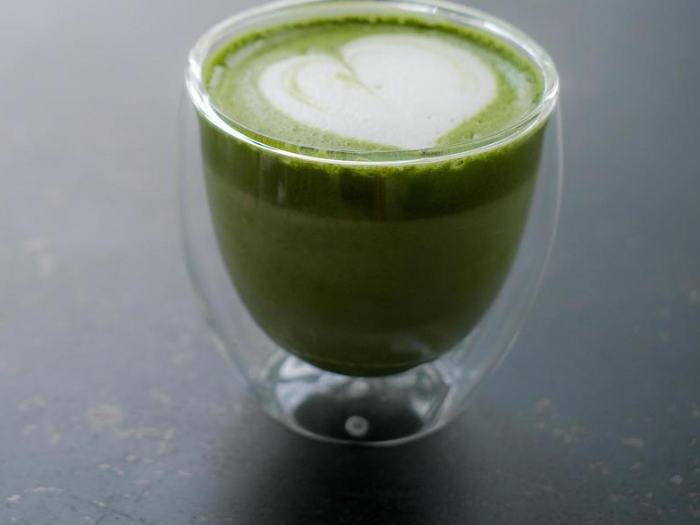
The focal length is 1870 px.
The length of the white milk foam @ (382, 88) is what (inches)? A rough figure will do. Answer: 2 inches.
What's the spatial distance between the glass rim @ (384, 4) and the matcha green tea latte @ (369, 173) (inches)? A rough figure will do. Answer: 3 inches.
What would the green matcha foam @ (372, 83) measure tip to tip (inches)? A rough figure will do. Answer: 3 inches.
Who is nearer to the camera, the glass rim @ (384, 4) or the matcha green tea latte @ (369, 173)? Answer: The matcha green tea latte.
